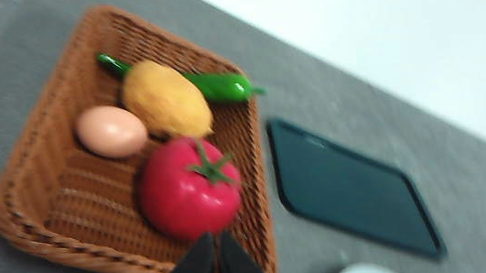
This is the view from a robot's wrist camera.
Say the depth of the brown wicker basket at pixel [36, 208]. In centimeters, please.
27.7 cm

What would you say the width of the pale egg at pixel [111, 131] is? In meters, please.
0.058 m

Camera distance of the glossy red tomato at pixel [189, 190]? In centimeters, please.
29.9 cm

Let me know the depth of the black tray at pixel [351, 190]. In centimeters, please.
55.1 cm

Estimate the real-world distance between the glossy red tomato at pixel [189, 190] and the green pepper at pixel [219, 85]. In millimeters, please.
167 mm

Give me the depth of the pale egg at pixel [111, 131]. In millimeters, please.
337 mm

